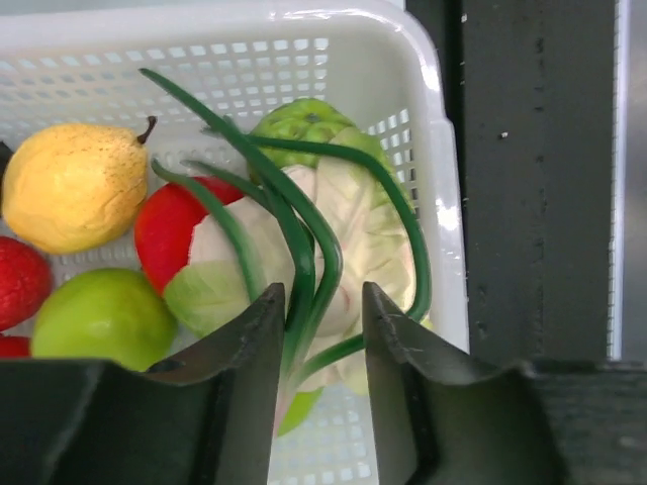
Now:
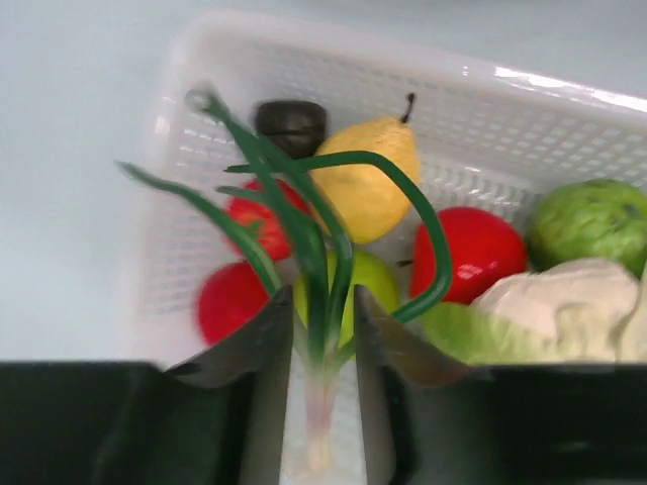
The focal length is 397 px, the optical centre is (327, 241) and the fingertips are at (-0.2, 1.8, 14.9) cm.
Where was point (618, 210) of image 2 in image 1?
[299, 121]
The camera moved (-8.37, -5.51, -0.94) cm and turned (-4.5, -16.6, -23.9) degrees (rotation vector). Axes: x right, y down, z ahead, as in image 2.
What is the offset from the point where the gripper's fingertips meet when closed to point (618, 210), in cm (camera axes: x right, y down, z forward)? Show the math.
Same point in image 1: (299, 121)
Lens distortion: small
With the camera's turn undone = (299, 121) rotated by (4.5, 16.6, 23.9) degrees = (475, 105)
Disparity in x = 475 - 618 = -143 px
Pixels from centre = 475 - 327 = 148 px
Depth = (focal length * move right - pixels from centre * move ahead) / disparity = (397 * (-8.37) - 148 * (-0.94)) / (-143) = (-3322.89 - (-139.12)) / (-143) = -3183.77 / (-143) = 22.3 cm
Right of the camera ≈ 16.6 cm
Down from the camera ≈ -1.7 cm
Offset = (right, down, depth) - fingertips = (16.6, -1.7, 22.3) - (-0.2, 1.8, 14.9) = (16.8, -3.5, 7.4) cm
If I closed now, would that point be between the fingertips? no
